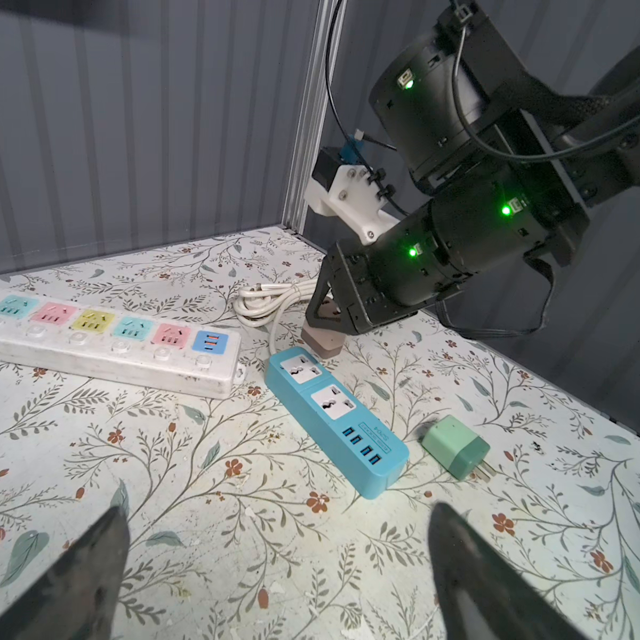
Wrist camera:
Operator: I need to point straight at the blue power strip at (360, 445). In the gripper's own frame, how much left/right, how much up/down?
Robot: 7.5 centimeters right, 14.4 centimeters down.
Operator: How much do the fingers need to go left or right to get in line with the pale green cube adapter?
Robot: 16.9 centimeters right.
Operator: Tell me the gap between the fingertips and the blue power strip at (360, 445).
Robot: 23.7 centimeters.
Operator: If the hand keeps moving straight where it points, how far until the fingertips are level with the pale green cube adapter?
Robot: 18.5 centimeters.
